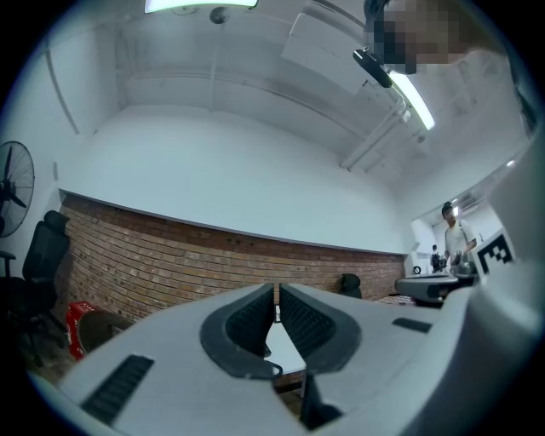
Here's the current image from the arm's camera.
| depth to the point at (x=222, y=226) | 3 feet |
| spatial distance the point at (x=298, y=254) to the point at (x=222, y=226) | 2 feet |
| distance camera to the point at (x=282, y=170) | 4 feet |
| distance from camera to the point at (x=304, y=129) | 6 feet |
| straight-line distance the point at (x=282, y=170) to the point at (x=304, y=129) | 3 feet |
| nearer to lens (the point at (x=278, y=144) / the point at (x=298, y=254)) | The point at (x=298, y=254) |
